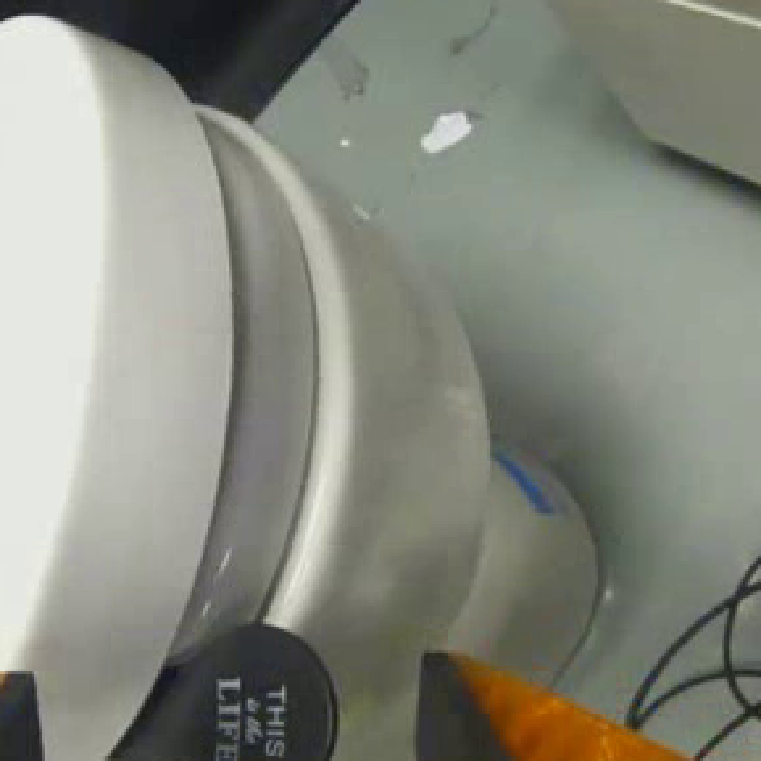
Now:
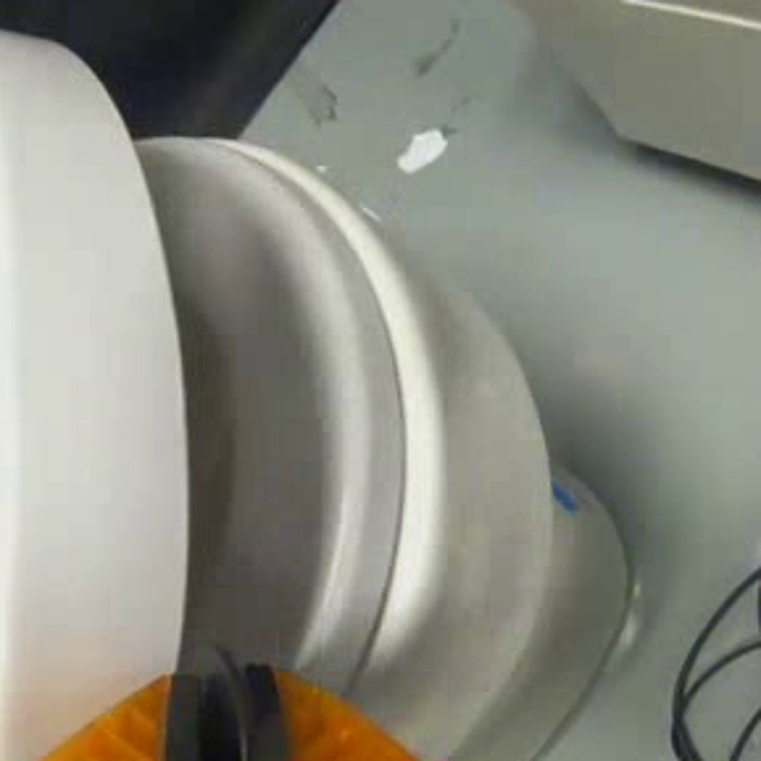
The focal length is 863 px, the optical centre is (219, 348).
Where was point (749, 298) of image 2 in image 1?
[759, 316]
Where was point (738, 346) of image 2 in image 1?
[740, 362]
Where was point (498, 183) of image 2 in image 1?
[519, 173]
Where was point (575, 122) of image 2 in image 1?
[602, 117]
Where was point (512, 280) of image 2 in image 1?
[520, 272]
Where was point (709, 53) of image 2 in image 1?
[730, 57]
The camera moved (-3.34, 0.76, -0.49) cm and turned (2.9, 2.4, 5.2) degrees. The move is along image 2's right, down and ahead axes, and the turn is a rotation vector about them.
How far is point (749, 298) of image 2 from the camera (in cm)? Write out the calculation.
Same point in image 1: (759, 316)
Lens distortion: too large to triangulate
Depth by eye ≈ 54.2 cm
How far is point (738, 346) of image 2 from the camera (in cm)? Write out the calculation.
Same point in image 1: (740, 362)
Lens distortion: too large to triangulate
Depth by eye ≈ 54.1 cm
